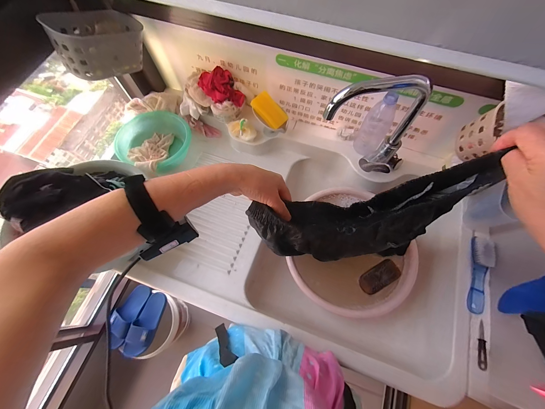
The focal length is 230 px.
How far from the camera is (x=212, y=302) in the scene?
0.58 metres

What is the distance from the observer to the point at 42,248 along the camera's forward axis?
0.667 ft

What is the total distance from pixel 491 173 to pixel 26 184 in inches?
30.67

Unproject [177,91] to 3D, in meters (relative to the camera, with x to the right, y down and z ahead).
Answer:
(-0.346, -0.413, 0.842)

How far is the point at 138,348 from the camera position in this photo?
0.98 meters

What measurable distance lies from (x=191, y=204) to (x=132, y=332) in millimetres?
1016

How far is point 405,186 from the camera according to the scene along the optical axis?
31.3 cm

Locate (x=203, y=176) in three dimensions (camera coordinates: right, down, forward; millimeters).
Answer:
(-83, -34, 278)

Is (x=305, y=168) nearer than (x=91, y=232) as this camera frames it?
No

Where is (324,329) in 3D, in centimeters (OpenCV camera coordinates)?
(14.3, 34.2, 62.9)

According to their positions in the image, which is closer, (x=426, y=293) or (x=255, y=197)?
(x=255, y=197)

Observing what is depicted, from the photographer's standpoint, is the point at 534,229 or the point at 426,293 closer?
the point at 534,229

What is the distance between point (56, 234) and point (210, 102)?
59.6cm

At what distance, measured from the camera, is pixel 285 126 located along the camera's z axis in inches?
27.15

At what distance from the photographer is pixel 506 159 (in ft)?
0.79

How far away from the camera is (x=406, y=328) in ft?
2.16

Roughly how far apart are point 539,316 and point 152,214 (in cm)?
43.6

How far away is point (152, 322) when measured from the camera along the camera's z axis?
1.02 metres

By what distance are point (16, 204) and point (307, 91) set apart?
70.5 cm

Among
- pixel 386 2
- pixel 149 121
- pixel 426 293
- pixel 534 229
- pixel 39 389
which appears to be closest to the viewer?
pixel 534 229

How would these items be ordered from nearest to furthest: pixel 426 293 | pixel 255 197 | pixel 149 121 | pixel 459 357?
1. pixel 255 197
2. pixel 459 357
3. pixel 426 293
4. pixel 149 121

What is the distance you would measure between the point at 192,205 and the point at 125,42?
1.858ft

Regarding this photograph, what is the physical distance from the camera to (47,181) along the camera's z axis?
0.49m
